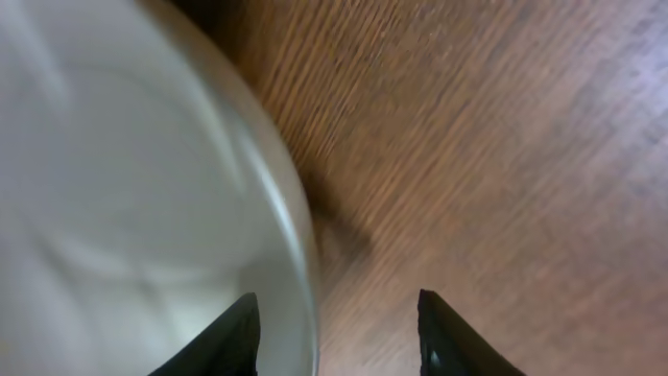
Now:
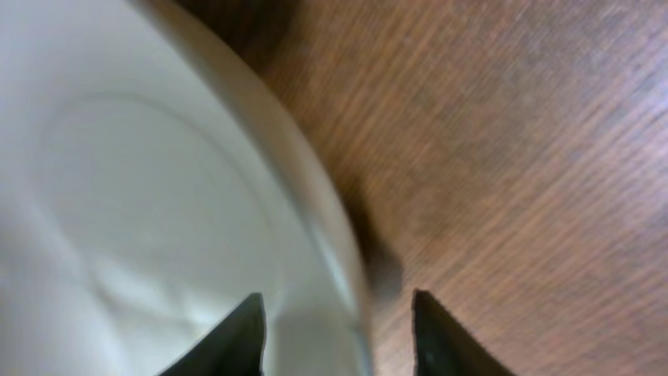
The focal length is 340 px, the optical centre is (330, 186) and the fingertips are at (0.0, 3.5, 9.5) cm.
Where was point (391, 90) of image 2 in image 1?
[319, 37]
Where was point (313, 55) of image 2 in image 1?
[250, 13]
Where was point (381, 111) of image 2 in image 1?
[313, 58]
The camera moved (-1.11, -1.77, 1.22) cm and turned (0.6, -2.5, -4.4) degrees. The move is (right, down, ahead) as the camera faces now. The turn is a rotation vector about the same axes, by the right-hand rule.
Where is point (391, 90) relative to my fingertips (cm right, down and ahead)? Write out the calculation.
Match in image 1: (319, 37)
Lens distortion: small
With the camera's turn undone = (319, 37) rotated by (-0.6, 2.5, 4.4) degrees = (345, 41)
Disparity in y = 41 - 90 = -49 px
Pixels from centre = 41 - 186 = -145 px
Depth = (focal length * move down - pixels from centre * move ahead) / disparity = (340 * (-1.77) - (-145) * 1.22) / (-49) = (-601.8 - (-176.9)) / (-49) = -424.9 / (-49) = 8.7 cm
Right of the camera = (x - centre x) * depth / focal length = (391 - 330) * 8.7 / 340 = 1.6 cm
Down from the camera = (y - centre y) * depth / focal length = (90 - 186) * 8.7 / 340 = -2.5 cm
Offset = (right, down, depth) - fingertips = (1.6, -2.5, 8.7) - (0.0, 3.5, 9.5) = (1.6, -6.0, -0.8) cm
Between the fingers? no
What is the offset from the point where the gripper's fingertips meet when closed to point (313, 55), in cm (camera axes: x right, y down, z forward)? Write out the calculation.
Match in image 1: (250, 13)
Lens distortion: small
With the camera's turn undone = (250, 13) rotated by (-0.6, 2.5, 4.4) degrees = (279, 14)
Disparity in y = 14 - 55 = -41 px
Pixels from centre = 14 - 186 = -172 px
Depth = (focal length * move down - pixels from centre * move ahead) / disparity = (340 * (-1.77) - (-172) * 1.22) / (-41) = (-601.8 - (-209.84)) / (-41) = -391.96 / (-41) = 9.6 cm
Right of the camera = (x - centre x) * depth / focal length = (313 - 330) * 9.6 / 340 = -0.5 cm
Down from the camera = (y - centre y) * depth / focal length = (55 - 186) * 9.6 / 340 = -3.7 cm
Offset = (right, down, depth) - fingertips = (-0.5, -3.7, 9.6) - (0.0, 3.5, 9.5) = (-0.5, -7.2, 0.1) cm
Between the fingers? no
